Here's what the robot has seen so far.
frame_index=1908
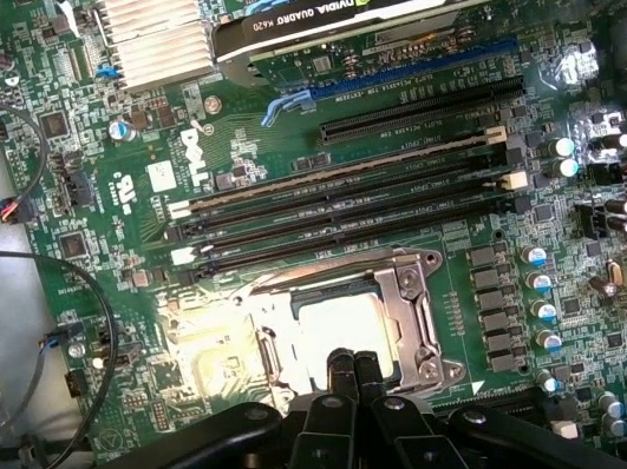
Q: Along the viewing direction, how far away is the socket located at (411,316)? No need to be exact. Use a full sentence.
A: Judging by eye, the socket located at (411,316) is 22 centimeters from the camera.
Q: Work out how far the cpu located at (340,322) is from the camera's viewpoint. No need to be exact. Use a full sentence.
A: The distance from the camera to the cpu located at (340,322) is 22 centimeters.
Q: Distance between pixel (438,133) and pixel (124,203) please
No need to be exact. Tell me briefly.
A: Pixel (438,133) and pixel (124,203) sit about 15 centimeters from each other.
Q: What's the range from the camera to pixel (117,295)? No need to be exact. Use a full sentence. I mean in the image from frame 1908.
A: Relative to the camera, pixel (117,295) sits at a depth of 23 centimeters.
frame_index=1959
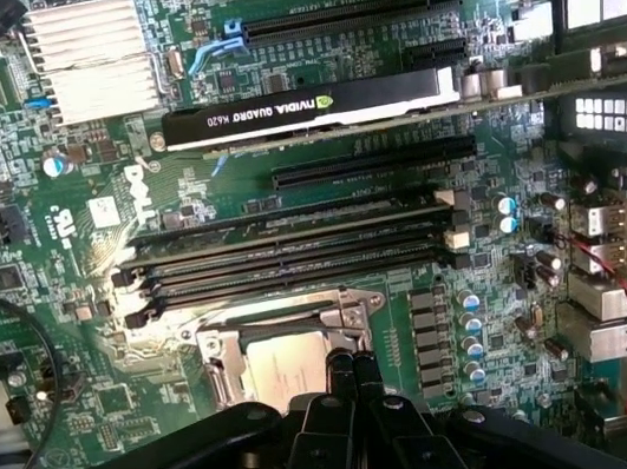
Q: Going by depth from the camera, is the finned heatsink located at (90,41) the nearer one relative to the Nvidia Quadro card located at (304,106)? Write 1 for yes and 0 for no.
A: 0
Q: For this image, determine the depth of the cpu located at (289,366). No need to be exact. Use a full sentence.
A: The distance between the lens and the cpu located at (289,366) is 23 centimeters.
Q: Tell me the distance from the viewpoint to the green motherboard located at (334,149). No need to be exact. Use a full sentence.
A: The distance from the camera to the green motherboard located at (334,149) is 21 centimeters.
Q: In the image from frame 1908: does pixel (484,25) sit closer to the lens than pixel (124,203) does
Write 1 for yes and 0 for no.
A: 1
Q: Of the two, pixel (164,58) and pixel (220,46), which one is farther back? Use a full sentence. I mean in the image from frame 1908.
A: Measured from the camera, the farther of pixel (164,58) and pixel (220,46) is pixel (164,58).
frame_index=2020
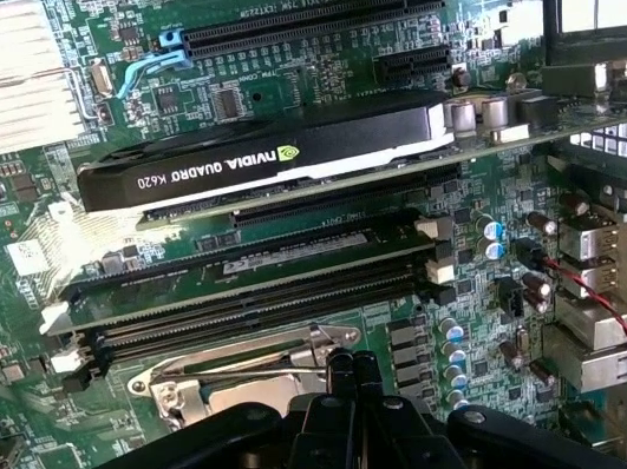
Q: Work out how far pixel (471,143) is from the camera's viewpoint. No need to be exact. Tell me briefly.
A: The range from the camera to pixel (471,143) is 12 centimeters.
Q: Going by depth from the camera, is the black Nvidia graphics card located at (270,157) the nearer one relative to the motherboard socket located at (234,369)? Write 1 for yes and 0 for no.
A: 1
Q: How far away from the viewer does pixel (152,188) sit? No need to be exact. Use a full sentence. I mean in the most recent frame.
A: Judging by eye, pixel (152,188) is 10 centimeters from the camera.
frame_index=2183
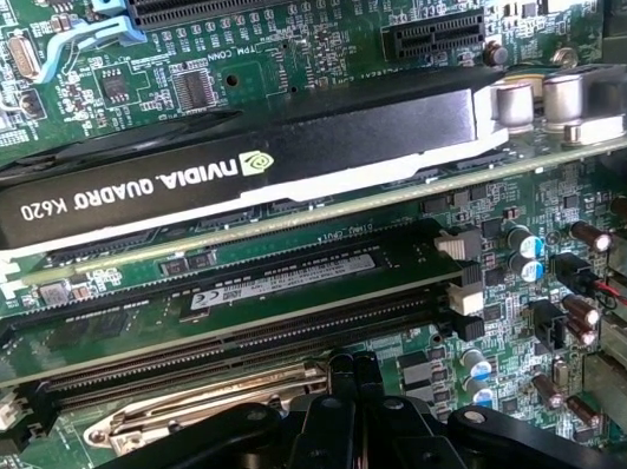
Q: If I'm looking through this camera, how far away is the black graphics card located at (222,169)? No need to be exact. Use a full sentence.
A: The depth at the black graphics card located at (222,169) is 7 centimeters.
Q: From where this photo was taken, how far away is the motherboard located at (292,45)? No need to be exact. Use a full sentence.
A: Along the camera's viewing axis, the motherboard located at (292,45) is 13 centimeters out.
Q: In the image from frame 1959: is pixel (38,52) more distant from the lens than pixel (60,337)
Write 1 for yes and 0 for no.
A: 0
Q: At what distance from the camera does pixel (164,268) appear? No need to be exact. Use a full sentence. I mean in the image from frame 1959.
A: Judging by eye, pixel (164,268) is 22 centimeters from the camera.
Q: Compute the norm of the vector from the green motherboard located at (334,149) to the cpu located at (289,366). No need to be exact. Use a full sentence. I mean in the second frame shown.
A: A string stretched from the green motherboard located at (334,149) to the cpu located at (289,366) would measure 11 centimeters.
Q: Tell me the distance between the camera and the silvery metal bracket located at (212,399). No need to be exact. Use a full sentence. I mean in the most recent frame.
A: The distance between the camera and the silvery metal bracket located at (212,399) comes out to 17 centimeters.
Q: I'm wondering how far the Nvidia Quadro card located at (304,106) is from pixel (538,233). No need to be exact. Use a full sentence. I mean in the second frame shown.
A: A string stretched from pixel (538,233) to the Nvidia Quadro card located at (304,106) would measure 14 centimeters.
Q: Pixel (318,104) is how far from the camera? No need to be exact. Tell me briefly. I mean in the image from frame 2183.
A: The distance from the camera to pixel (318,104) is 8 centimeters.
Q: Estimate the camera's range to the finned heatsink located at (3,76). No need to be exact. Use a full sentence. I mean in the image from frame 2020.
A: The distance between the camera and the finned heatsink located at (3,76) comes out to 15 centimeters.
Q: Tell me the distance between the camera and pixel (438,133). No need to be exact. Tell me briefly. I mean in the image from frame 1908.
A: The depth of pixel (438,133) is 21 centimeters.
